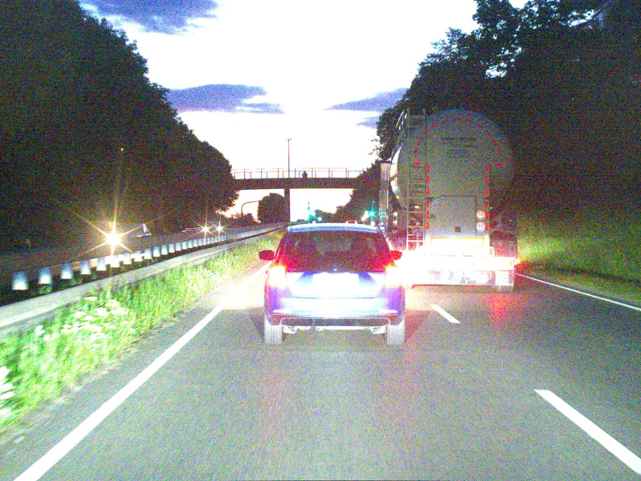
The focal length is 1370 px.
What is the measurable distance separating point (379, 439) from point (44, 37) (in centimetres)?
5218

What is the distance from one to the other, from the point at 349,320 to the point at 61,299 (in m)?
3.13

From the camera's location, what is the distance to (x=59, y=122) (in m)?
68.4

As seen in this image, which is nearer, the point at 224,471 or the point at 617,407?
the point at 224,471

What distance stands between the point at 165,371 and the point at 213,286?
11.8 meters

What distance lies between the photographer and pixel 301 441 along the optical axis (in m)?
9.49

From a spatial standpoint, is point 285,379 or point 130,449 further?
point 285,379

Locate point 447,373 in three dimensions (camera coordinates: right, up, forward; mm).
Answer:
(1256, -1306, 13549)

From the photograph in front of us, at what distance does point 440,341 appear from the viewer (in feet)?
56.2

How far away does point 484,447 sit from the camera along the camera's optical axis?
9.28 m

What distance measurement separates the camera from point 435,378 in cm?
1325

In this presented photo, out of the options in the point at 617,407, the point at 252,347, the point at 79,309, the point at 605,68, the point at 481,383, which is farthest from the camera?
the point at 605,68

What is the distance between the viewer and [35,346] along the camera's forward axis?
11.7 meters

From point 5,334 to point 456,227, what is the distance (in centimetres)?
1688

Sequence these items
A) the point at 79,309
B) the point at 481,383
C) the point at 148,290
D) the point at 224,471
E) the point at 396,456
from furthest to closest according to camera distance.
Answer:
the point at 148,290, the point at 79,309, the point at 481,383, the point at 396,456, the point at 224,471

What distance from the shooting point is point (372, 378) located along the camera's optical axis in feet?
43.2

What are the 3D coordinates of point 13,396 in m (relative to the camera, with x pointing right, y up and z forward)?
(-2.23, -1.12, 9.98)

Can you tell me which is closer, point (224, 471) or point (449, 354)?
point (224, 471)

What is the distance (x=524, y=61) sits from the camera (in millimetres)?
63590

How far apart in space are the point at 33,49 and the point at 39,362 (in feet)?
156

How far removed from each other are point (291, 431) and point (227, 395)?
212cm

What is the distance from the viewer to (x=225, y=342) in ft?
55.3

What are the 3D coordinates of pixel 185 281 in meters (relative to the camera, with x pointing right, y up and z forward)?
(-2.16, -0.65, 21.99)
